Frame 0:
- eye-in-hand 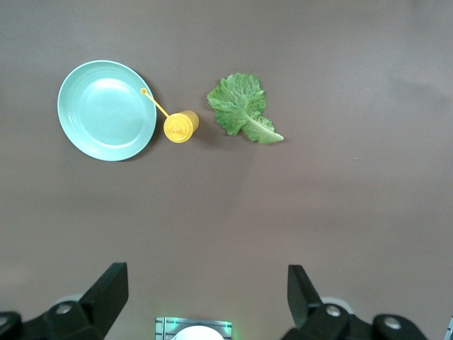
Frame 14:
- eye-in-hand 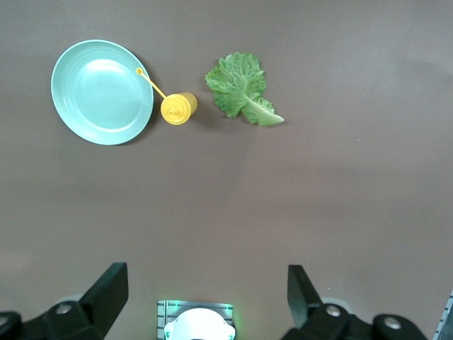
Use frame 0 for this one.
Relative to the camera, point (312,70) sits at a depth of 56.0 centimetres.
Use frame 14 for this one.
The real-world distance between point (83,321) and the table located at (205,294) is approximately 65.8 centimetres.
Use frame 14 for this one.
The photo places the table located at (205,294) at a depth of 70.4 centimetres.
